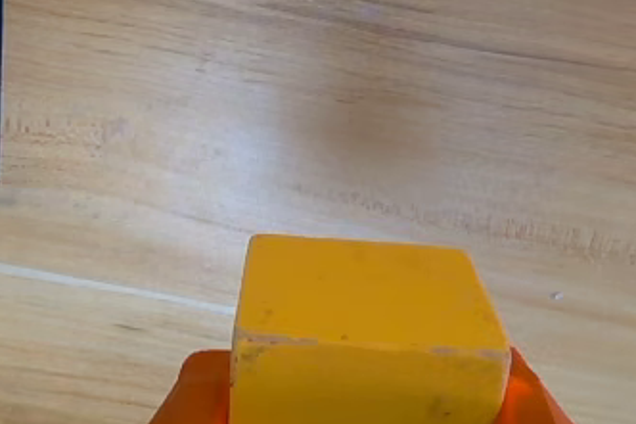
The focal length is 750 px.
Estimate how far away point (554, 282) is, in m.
0.250
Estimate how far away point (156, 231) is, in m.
0.246
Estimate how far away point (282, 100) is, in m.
0.227
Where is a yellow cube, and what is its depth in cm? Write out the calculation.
Pixel: (370, 348)
Endpoints: (232, 386), (500, 404)
Size in the image = sqrt((500 - 232)^2 + (404 - 386)^2) = 269 px
Real size: about 4.1 cm
Distance = focal length * real size / size in the image = 750 * 4.1 / 269 = 11.4 cm
